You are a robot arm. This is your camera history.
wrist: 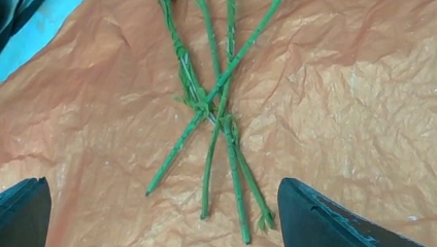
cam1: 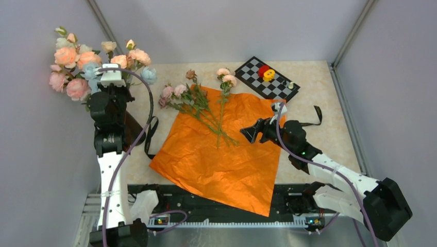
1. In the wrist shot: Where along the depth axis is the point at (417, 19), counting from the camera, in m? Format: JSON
{"answer_m": 0.291}
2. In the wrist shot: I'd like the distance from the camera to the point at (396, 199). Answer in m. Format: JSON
{"answer_m": 0.270}
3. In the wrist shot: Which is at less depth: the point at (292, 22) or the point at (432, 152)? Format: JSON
{"answer": "point at (432, 152)"}
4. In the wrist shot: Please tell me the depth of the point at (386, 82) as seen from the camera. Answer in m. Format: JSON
{"answer_m": 0.289}
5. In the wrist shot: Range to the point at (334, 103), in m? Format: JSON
{"answer_m": 0.304}
